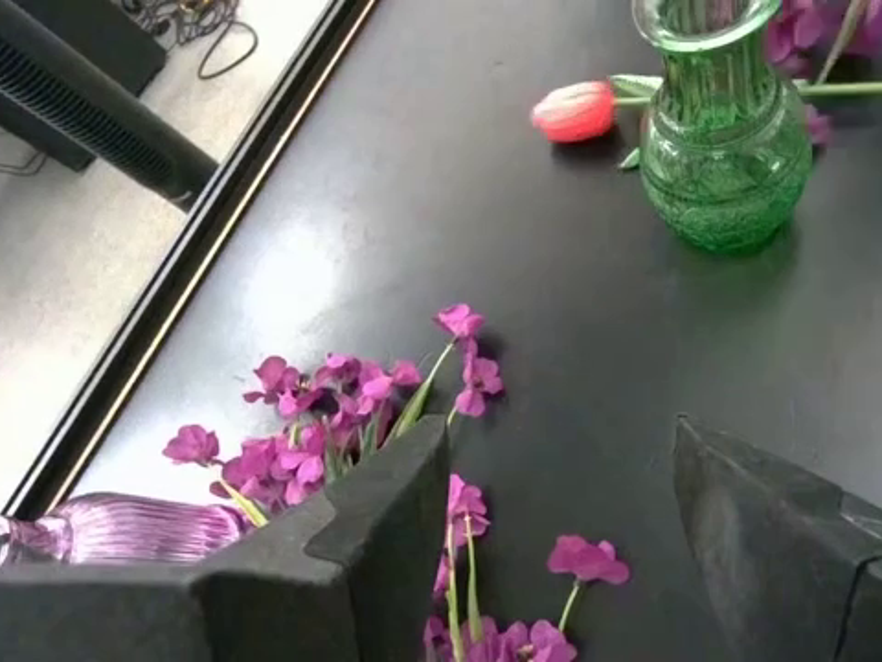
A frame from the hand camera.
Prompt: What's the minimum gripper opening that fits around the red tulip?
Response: About 31 mm

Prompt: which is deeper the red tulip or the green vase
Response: The red tulip

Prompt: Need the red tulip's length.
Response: About 48 mm

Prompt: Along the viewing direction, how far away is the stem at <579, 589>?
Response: About 266 mm

